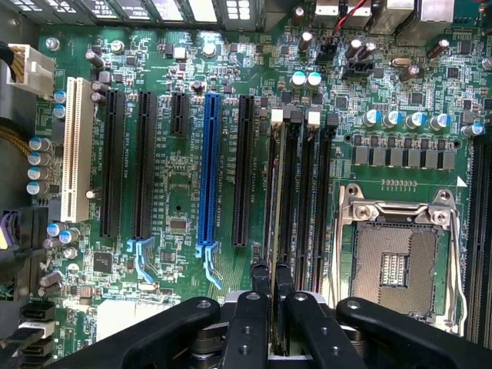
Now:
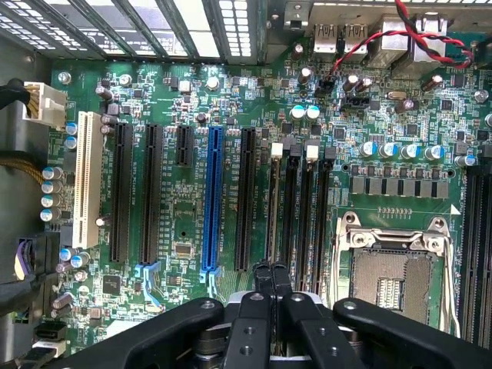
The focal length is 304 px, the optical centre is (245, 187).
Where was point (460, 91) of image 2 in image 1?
[467, 58]
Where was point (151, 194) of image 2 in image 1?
[145, 165]
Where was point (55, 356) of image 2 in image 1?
[43, 337]
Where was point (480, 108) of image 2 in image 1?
[488, 76]
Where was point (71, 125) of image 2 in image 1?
[60, 93]
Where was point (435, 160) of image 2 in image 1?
[441, 129]
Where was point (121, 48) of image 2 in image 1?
[113, 12]
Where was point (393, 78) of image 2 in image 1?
[398, 45]
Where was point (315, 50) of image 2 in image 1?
[317, 12]
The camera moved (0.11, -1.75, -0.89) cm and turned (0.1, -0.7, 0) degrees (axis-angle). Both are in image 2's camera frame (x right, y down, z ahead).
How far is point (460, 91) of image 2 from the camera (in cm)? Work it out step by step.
Same point in image 1: (467, 58)
Lens distortion: small
Corrected for the turn = (467, 58) rotated by (-0.1, 0.7, 0) degrees = (473, 57)
Parallax in y = 57 - 91 = -34 px
Pixels from centre = 57 - 187 = -130 px
Depth = (focal length * move down - pixels from centre * move ahead) / parallax = (304 * (-1.75) - (-130) * (-0.89)) / (-34) = (-532 - 115.7) / (-34) = -647.7 / (-34) = 19.1 cm
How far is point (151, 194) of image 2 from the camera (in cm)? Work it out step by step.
Same point in image 1: (145, 165)
Lens distortion: small
Corrected for the turn = (145, 165) rotated by (-0.1, 0.7, 0) degrees = (149, 166)
Parallax in y = 166 - 194 = -28 px
Pixels from centre = 166 - 187 = -21 px
Depth = (focal length * move down - pixels from centre * move ahead) / parallax = (304 * (-1.75) - (-21) * (-0.89)) / (-28) = (-532 - 18.69) / (-28) = -550.69 / (-28) = 19.7 cm
